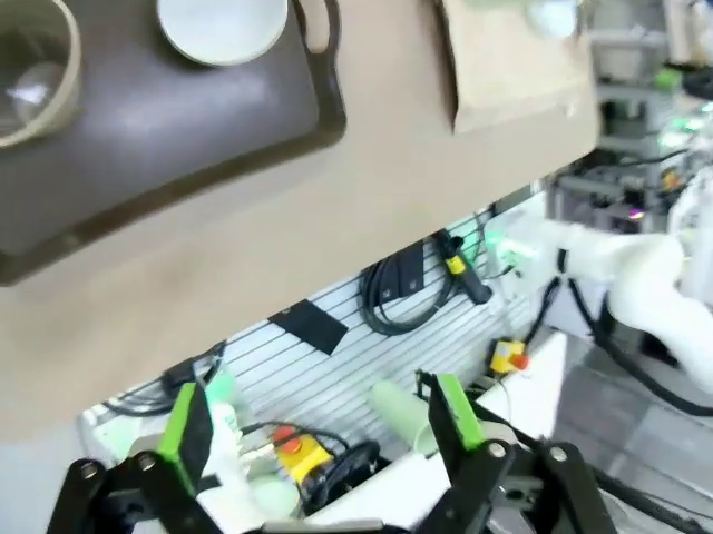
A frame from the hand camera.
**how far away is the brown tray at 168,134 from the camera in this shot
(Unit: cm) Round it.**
33 cm

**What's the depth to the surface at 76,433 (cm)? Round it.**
46 cm

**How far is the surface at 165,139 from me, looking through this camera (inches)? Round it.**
13 in

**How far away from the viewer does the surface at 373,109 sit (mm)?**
445 mm

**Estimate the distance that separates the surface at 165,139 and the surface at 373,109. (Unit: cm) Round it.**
24 cm

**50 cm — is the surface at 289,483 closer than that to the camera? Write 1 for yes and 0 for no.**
0

